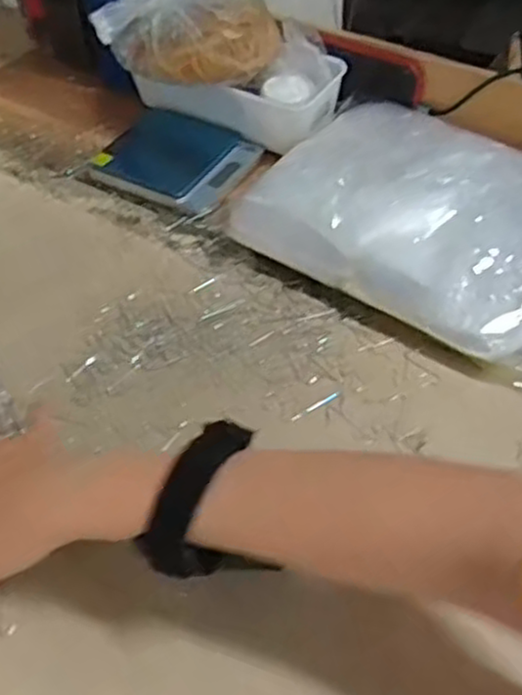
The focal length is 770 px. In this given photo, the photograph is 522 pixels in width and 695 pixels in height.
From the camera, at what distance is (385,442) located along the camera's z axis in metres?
0.51

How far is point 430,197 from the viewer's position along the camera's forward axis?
56.9cm

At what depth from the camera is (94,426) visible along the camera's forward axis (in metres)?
0.52

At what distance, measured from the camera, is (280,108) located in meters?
0.66

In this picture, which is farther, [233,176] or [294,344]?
[233,176]

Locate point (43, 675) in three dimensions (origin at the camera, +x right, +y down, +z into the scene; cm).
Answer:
(-11.7, 17.7, 42.0)

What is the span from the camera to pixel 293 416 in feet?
1.71

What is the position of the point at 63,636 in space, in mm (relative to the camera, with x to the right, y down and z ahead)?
(-109, 160, 432)

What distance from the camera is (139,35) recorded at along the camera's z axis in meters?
0.66

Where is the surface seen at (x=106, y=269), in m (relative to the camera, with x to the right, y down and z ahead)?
(-0.124, -0.063, 0.624)

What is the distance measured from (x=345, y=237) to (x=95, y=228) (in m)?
0.22

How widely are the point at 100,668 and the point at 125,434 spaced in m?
0.15

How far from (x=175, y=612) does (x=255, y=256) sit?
292mm

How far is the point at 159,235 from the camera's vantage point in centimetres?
64.9

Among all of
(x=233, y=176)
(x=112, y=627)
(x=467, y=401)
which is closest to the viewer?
(x=112, y=627)

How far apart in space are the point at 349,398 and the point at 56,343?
0.22 m

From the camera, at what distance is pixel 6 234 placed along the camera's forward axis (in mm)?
647

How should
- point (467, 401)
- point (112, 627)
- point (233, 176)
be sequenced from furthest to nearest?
point (233, 176) > point (467, 401) > point (112, 627)

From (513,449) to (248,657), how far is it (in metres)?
0.22

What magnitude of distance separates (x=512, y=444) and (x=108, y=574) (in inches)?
10.54

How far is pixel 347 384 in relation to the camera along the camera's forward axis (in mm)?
542

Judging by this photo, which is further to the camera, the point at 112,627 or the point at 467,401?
the point at 467,401
